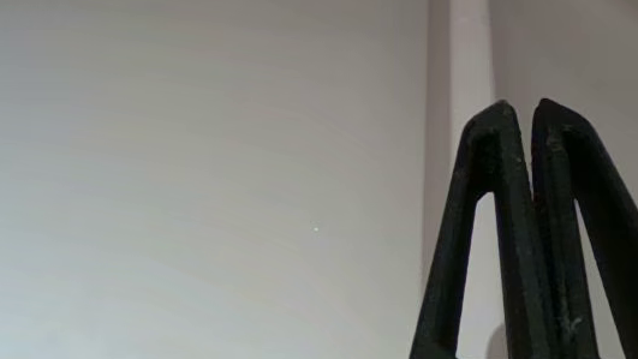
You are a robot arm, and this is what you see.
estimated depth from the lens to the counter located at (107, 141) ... 33.5 cm
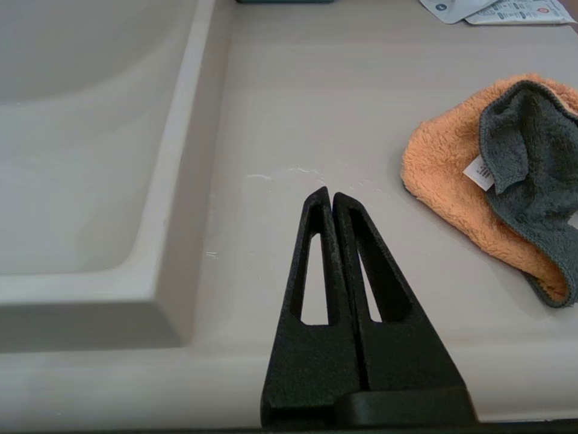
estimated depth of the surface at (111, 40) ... 36.9 cm
